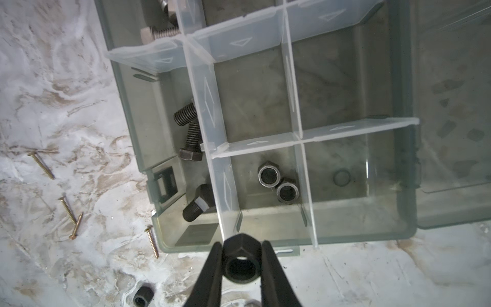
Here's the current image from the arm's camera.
> To keep a tool well away from the thin brass screw seen at (48,173), on which side of the silver nut seen at (268,172) should it wait, left or right in the image?
right
> Which way, left or right, should the robot turn its wrist to bring the thin brass screw seen at (48,173) to the middle of the picture?
left
> Would the black nut seen at (241,252) take up less of the picture if it were relocated to the thin brass screw seen at (48,173)'s position?
yes
